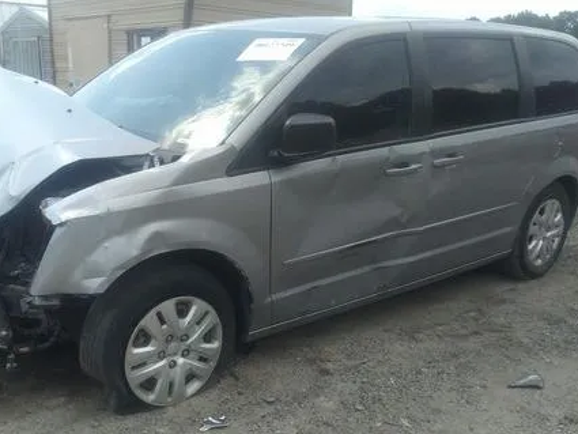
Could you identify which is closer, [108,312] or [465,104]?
[108,312]

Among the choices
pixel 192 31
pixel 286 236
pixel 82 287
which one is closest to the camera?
pixel 82 287

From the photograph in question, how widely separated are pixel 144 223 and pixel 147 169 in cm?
28

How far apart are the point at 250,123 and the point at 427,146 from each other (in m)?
1.32

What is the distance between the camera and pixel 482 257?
5.08 m

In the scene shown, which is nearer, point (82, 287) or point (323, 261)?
point (82, 287)

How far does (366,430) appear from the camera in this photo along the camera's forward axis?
3.34 m

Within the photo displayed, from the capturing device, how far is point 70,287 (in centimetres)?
296

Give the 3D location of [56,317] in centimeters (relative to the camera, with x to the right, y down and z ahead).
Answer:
(-106, 46, 317)

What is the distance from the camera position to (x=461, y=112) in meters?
4.59

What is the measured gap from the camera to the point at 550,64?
5.35 m

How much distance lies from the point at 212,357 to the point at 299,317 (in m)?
0.59

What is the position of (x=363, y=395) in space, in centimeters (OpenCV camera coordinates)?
(39, 92, 368)

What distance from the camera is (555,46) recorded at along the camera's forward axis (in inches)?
215

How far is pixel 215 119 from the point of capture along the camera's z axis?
3.59 m

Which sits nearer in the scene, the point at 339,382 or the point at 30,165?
the point at 30,165

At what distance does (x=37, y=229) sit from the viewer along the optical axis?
10.6 ft

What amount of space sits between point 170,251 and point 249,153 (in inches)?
24.9

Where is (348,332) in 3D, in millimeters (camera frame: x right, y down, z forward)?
(375, 728, 4498)

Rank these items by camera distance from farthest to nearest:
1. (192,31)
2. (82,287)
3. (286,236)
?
(192,31)
(286,236)
(82,287)

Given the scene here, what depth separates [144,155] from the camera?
333 cm

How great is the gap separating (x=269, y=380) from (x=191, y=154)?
4.29 feet

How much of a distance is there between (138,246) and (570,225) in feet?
13.2
